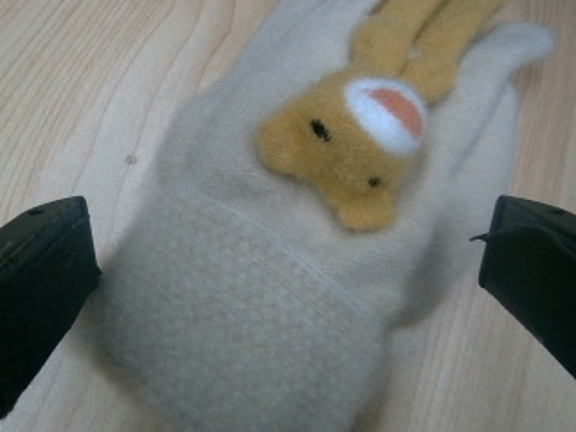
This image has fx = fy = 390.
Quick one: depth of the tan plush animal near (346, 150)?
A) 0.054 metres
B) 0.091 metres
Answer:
B
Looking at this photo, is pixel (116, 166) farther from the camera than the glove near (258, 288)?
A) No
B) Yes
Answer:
B
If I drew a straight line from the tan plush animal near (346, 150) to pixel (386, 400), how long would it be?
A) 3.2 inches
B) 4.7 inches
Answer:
A
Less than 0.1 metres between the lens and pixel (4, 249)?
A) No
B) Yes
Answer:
B
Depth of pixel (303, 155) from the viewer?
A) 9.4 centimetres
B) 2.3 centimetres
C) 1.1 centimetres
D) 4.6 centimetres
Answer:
A
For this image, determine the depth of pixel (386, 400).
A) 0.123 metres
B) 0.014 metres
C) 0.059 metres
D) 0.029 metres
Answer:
A
